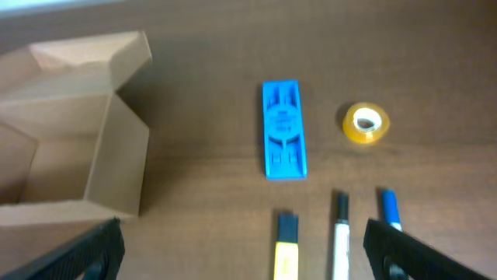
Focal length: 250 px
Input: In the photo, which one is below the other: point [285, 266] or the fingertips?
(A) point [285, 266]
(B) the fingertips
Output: A
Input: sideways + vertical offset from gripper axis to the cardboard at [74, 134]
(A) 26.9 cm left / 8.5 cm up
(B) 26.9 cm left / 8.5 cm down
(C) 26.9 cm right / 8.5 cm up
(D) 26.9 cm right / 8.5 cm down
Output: B
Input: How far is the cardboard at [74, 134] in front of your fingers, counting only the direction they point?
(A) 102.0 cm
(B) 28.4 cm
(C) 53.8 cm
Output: B
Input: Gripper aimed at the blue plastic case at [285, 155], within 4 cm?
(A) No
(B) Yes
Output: A
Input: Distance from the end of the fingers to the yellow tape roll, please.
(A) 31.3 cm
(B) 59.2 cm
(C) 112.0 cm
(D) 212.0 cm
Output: A
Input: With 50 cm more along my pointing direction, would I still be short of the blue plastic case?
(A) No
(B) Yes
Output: A
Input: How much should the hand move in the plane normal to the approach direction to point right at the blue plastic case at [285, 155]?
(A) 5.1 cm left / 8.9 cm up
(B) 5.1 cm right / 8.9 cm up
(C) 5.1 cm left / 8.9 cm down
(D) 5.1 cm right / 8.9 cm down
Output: D
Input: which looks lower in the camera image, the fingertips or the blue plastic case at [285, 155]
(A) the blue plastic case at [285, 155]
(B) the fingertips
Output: B
